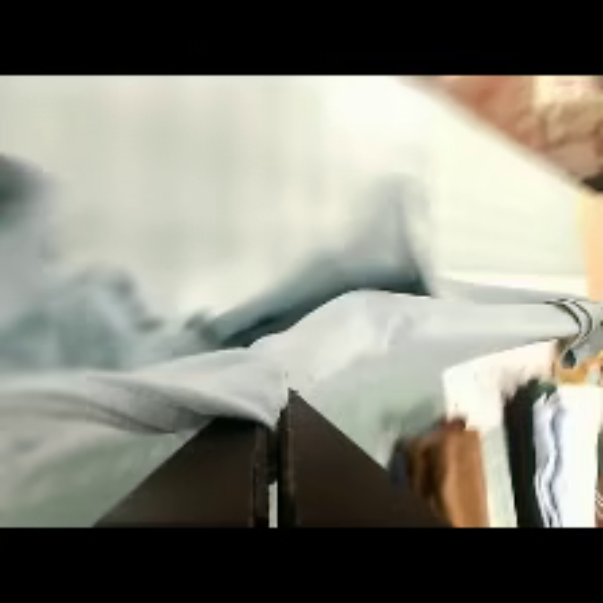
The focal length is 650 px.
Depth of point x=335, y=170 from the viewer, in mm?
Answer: Its depth is about 706 mm.
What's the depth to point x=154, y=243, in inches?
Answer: Point x=154, y=243 sits about 19.5 in away.
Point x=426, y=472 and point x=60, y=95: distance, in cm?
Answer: That's roughly 59.9 cm.
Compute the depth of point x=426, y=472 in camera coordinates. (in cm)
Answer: Around 80.0 cm.
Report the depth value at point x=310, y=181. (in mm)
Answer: I'd estimate 669 mm.
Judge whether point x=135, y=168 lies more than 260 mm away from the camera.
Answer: yes
